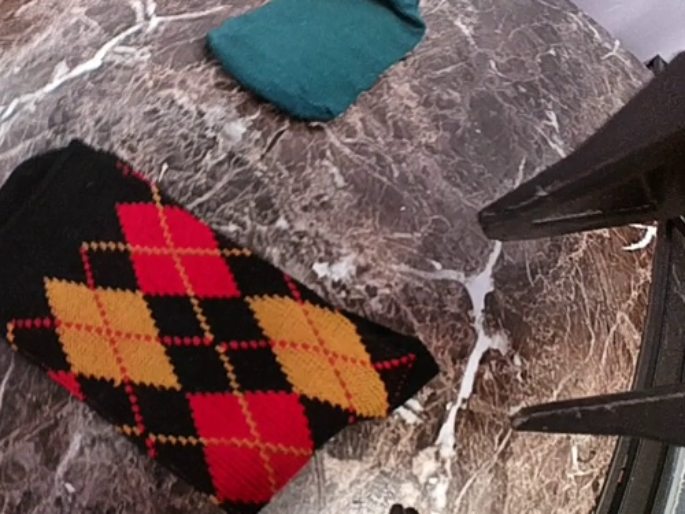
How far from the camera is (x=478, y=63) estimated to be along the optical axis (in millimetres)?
294

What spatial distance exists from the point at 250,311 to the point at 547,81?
0.957ft

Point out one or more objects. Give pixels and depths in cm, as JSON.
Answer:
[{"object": "black argyle socks", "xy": [195, 331], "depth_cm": 14.9}]

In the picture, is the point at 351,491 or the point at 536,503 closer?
the point at 351,491

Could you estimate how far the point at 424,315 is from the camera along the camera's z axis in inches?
7.73

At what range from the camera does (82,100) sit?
187 millimetres

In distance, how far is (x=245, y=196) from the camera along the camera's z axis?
19.3cm

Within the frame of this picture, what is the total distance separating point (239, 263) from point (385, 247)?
0.070 meters

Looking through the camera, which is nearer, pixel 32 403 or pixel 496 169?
pixel 32 403

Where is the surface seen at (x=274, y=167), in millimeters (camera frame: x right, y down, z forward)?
(-29, -39, 203)

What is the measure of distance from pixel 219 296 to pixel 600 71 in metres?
0.397

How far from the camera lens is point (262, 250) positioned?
185 mm

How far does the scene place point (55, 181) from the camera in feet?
0.482

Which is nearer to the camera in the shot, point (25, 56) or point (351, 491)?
point (351, 491)

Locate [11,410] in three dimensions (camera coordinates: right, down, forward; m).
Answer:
(-0.113, 0.052, 0.128)

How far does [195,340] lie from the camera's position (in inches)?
5.80

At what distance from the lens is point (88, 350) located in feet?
0.440

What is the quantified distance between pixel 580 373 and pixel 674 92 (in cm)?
16.4
